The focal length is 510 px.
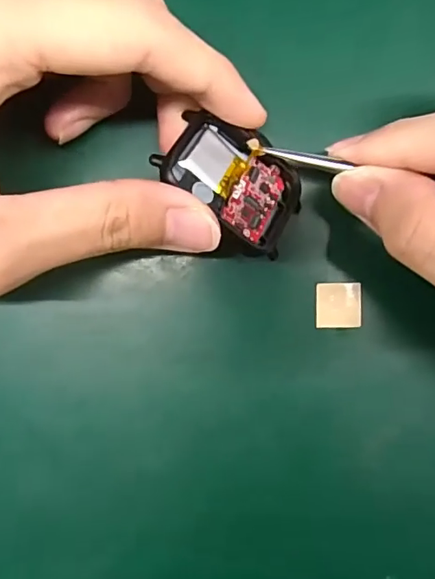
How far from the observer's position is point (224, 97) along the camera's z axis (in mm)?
152

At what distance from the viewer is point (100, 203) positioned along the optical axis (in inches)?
5.39

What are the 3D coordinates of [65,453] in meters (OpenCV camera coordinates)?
(-0.056, 0.060, 0.184)

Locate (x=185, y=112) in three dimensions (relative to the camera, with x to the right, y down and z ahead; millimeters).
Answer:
(-10, -57, 163)

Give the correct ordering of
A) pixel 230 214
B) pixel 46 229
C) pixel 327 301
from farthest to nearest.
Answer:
pixel 327 301, pixel 230 214, pixel 46 229

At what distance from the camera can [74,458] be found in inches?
7.26

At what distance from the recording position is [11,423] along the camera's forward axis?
180mm

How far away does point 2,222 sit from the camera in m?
0.127

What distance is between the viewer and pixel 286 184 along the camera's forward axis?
17.4 centimetres

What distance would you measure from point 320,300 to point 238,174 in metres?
0.052

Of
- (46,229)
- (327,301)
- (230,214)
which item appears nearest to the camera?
(46,229)

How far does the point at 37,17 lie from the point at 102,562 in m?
0.174

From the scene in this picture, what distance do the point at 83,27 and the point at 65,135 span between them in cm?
4.9

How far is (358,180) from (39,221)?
9.3cm

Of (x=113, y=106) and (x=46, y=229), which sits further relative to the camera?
(x=113, y=106)

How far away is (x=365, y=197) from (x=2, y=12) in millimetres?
106

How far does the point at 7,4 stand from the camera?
0.366 ft

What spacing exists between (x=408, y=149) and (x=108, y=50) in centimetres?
8.3

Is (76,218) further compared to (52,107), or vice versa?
(52,107)

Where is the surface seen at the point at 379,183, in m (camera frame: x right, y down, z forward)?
(0.047, -0.031, 0.150)

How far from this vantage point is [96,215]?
136 mm

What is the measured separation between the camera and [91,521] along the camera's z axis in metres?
0.183

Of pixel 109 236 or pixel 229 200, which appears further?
pixel 229 200
